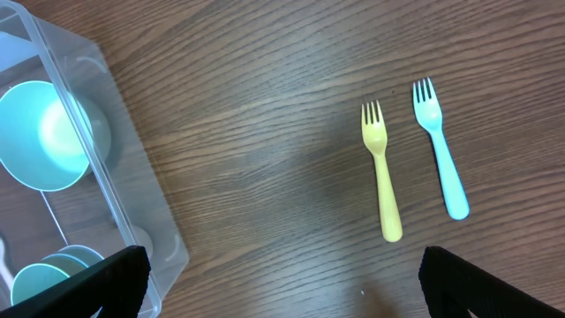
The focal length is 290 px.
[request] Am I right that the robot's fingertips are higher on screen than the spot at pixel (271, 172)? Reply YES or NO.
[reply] NO.
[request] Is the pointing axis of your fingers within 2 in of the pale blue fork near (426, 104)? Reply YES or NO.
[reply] NO.
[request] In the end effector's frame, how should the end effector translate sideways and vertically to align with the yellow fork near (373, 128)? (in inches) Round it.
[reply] Right 4 in; down 1 in.
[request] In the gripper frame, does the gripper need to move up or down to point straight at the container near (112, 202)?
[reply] Down.
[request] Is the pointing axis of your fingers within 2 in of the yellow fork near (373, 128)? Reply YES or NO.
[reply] NO.
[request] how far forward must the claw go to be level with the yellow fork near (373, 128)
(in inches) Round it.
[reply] 9 in.
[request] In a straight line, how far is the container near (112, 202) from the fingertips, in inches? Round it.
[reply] 9 in.
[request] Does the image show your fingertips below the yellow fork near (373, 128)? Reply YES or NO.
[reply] YES.
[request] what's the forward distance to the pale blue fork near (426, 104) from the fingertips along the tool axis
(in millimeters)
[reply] 223 mm.
